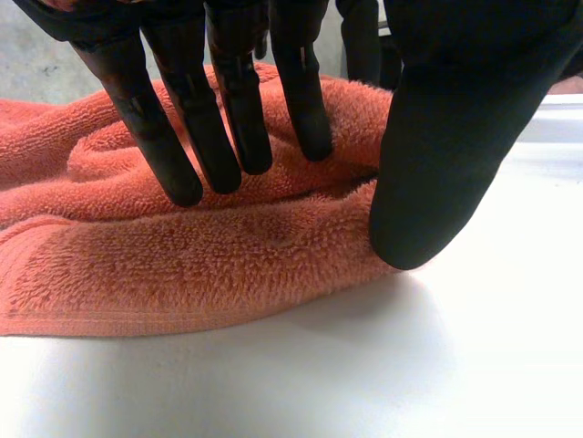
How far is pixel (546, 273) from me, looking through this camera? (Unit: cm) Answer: about 22.7 cm
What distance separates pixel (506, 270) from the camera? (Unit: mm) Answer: about 230 mm
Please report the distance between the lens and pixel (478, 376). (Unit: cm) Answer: about 16.6 cm
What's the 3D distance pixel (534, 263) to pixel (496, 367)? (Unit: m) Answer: about 0.101 m
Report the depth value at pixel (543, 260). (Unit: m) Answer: about 0.239 m
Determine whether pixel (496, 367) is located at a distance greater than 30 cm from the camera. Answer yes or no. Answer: no
